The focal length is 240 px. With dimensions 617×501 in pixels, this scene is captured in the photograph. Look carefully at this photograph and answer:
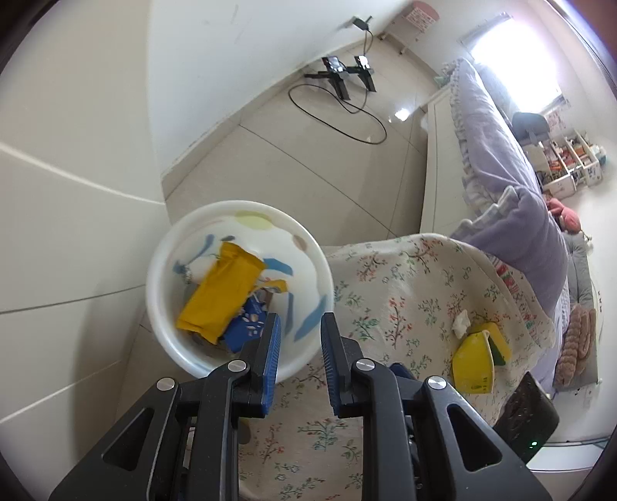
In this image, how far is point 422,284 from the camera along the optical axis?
0.30 meters

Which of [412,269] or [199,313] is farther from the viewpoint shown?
[412,269]

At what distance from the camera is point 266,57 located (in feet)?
1.42

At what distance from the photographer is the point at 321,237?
650 mm

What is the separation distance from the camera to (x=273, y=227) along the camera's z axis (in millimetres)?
268

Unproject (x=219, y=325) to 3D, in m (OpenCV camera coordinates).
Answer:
(-0.097, 0.076, 0.259)

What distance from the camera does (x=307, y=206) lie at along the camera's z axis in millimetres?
654

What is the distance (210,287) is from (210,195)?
362 millimetres

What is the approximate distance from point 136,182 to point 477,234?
47.8 centimetres

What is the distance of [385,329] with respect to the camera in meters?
0.26

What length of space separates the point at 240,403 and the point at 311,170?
705 millimetres

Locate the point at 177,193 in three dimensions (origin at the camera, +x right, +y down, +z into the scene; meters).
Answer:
(-0.307, -0.162, 0.508)

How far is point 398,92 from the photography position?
1.16 meters

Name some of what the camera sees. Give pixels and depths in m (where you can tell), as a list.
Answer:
- yellow wrapper [219,293]: 0.266 m
- crumpled white tissue [460,326]: 0.302 m
- floral cloth [385,293]: 0.277 m
- white bin [181,246]: 0.232 m
- yellow sponge [477,358]: 0.268 m
- bed [501,154]

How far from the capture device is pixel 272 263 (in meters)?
0.30

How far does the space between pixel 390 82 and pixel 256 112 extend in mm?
1125

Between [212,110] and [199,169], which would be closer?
[212,110]

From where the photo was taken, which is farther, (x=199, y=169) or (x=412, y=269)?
(x=199, y=169)
